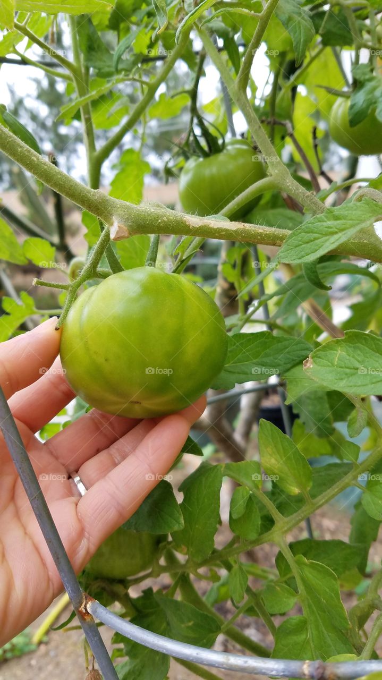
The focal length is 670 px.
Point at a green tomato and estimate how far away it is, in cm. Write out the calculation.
Location: (143, 342)
Endpoints: (61, 357), (224, 328)
Size in pixels = √((224 - 61)² + (357 - 328)²) = 166 px
Real size ≈ 7.5 cm
Depth = focal length × real size / size in pixels = 670 × 7.5 / 166 = 30.3 cm
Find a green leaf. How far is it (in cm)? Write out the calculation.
Location: (259, 357)
Endpoints: (214, 380), (306, 342)
Size in pixels = √((306 - 214)² + (380 - 342)²) = 100 px
Real size ≈ 5.2 cm
Depth = focal length × real size / size in pixels = 670 × 5.2 / 100 = 34.8 cm
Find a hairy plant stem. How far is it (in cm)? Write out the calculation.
Location: (85, 106)
Endpoints: (72, 16), (95, 187)
Size in pixels = √((95 - 72)² + (187 - 16)²) = 173 px
Real size ≈ 11.6 cm
Depth = focal length × real size / size in pixels = 670 × 11.6 / 173 = 44.9 cm
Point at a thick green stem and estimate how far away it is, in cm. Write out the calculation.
Location: (260, 134)
Endpoints: (199, 29), (313, 213)
Size in pixels = √((313 - 199)² + (213 - 29)²) = 216 px
Real size ≈ 11.4 cm
Depth = focal length × real size / size in pixels = 670 × 11.4 / 216 = 35.4 cm
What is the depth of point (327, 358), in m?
0.280
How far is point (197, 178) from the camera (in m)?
0.454
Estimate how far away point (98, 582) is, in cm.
38.8
